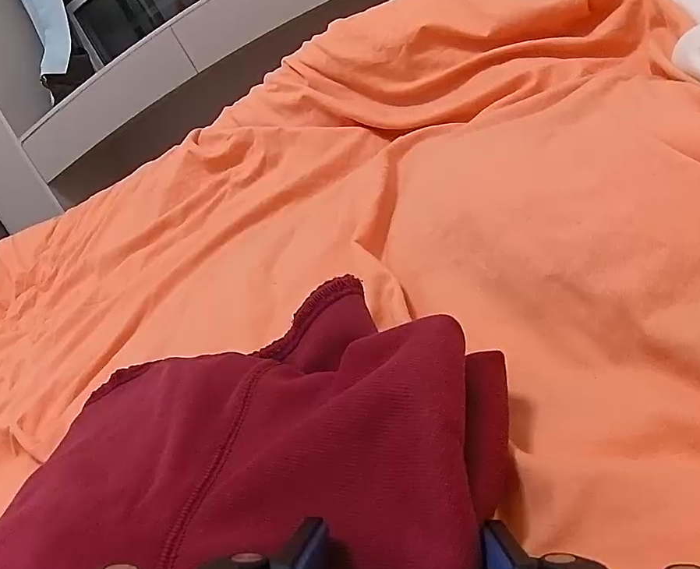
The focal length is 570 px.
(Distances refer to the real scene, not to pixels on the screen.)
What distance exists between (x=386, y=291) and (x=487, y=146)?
5.54 inches

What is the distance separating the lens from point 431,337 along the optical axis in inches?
6.84

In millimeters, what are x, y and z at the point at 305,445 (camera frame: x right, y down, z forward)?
(-13, 45, 159)

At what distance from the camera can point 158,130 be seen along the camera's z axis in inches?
77.34

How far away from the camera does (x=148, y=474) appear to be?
199mm

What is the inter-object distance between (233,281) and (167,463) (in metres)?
0.309

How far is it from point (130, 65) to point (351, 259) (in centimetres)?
165.5

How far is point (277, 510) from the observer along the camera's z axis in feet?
0.503

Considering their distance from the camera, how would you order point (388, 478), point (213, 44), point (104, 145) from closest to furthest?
1. point (388, 478)
2. point (213, 44)
3. point (104, 145)

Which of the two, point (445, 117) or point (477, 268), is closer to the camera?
point (477, 268)

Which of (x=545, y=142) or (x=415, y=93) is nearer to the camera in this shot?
(x=545, y=142)

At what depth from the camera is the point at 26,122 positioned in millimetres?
1879

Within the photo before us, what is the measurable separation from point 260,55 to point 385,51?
1231 millimetres

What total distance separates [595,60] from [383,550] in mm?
565

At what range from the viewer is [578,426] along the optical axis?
0.187 m

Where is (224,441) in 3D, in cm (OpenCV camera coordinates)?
(-4.7, 5.6, 20.5)

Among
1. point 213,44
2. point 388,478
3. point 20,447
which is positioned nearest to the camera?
point 388,478

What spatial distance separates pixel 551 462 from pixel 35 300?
1.222 meters

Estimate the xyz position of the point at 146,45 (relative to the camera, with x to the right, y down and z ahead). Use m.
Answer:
(-0.647, -0.784, 1.663)

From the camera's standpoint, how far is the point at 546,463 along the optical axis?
173mm

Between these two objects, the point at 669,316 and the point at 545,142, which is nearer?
the point at 669,316

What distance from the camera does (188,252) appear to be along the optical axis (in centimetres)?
66.0

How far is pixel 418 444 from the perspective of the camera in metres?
0.143
